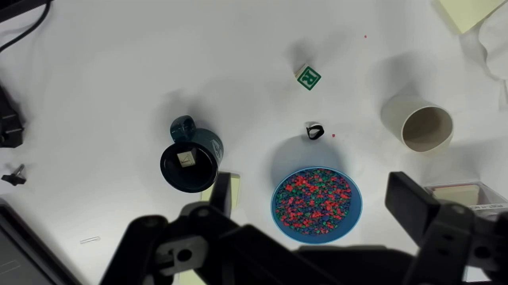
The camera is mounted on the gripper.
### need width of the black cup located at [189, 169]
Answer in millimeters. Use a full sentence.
Measured across, the black cup located at [189, 169] comes to 96 millimeters.

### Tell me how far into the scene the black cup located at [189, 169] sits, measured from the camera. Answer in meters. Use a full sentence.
The black cup located at [189, 169] is at a depth of 0.578 meters.

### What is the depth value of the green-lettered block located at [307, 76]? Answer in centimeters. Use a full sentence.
The distance from the camera to the green-lettered block located at [307, 76] is 48.6 centimeters.

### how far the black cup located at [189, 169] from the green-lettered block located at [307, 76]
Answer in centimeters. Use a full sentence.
distance from the black cup located at [189, 169] to the green-lettered block located at [307, 76] is roughly 28.8 centimeters

